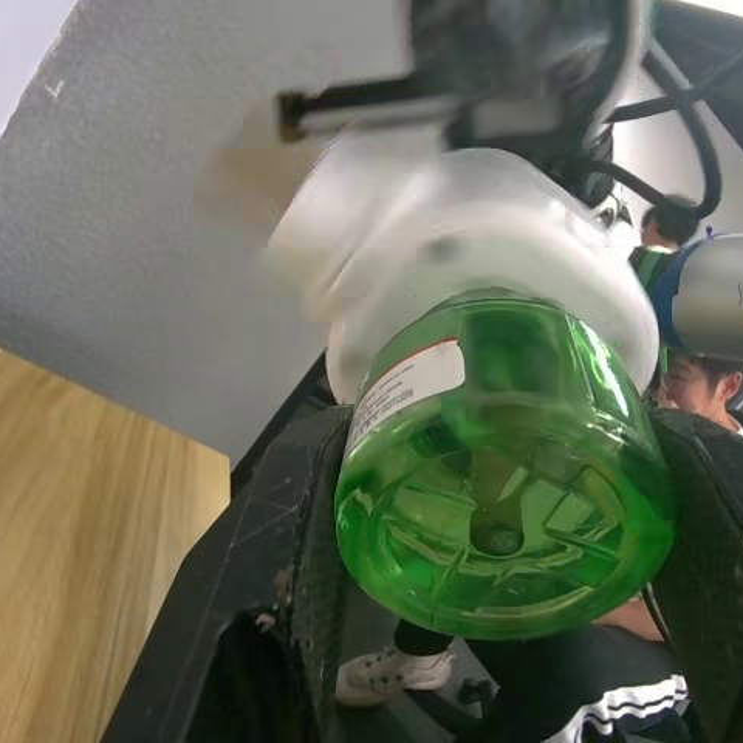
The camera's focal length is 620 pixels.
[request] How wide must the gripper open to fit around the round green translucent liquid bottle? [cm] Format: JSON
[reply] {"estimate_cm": 4.0}
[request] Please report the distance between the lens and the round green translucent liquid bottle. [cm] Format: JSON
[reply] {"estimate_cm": 7.6}
